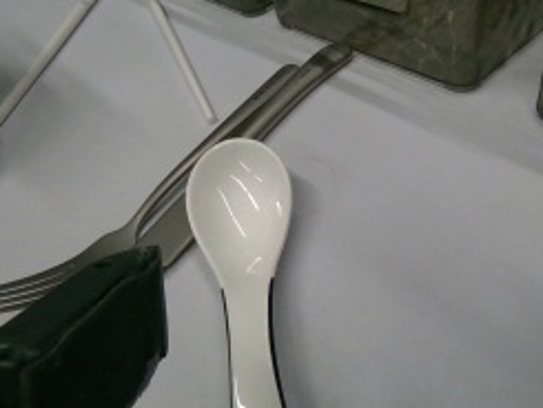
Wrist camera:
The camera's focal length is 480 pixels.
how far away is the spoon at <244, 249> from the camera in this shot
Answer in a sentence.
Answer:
That's 182 millimeters.
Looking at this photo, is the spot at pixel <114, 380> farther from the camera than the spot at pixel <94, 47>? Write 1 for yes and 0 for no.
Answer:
0
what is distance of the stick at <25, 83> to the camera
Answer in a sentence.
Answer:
The stick at <25, 83> sits about 346 millimeters away.
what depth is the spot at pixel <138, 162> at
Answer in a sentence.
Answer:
It's 254 millimeters away.
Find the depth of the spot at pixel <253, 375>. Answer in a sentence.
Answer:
It's about 149 millimeters away.
